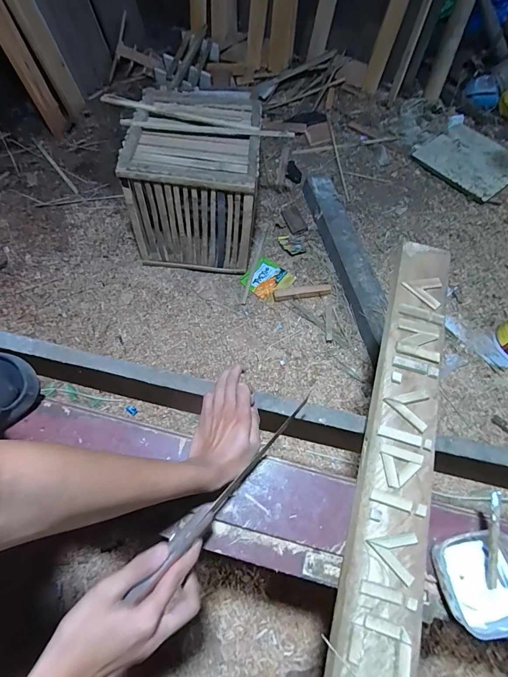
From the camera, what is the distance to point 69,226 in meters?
1.429

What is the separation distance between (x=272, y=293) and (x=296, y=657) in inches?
39.60

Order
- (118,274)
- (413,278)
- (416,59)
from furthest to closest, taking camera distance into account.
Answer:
(416,59) → (118,274) → (413,278)

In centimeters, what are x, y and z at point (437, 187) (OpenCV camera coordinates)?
(86.8, -71.6, 164.2)

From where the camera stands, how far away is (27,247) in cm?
137.5

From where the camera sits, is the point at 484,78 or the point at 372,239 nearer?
the point at 372,239

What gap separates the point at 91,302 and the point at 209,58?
1.620 meters

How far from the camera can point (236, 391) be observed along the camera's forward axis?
46.7 cm

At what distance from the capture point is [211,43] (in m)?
1.892

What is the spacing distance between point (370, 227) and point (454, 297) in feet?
1.518

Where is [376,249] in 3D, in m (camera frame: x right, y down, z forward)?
(0.517, -0.377, 1.466)

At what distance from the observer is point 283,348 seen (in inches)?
47.31

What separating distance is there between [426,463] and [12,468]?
44.8cm

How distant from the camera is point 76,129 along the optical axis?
66.35 inches

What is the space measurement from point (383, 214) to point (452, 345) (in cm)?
68.2

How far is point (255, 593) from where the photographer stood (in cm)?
77.8

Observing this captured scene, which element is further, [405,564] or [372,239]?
[372,239]

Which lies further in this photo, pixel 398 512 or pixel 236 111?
pixel 236 111

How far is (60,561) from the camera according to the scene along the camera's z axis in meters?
0.781

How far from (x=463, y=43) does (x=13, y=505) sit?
9.149 feet

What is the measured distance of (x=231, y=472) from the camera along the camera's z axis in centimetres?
42.7

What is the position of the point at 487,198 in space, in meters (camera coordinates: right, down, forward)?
(1.052, -0.629, 1.564)

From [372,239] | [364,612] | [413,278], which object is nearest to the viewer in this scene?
[364,612]
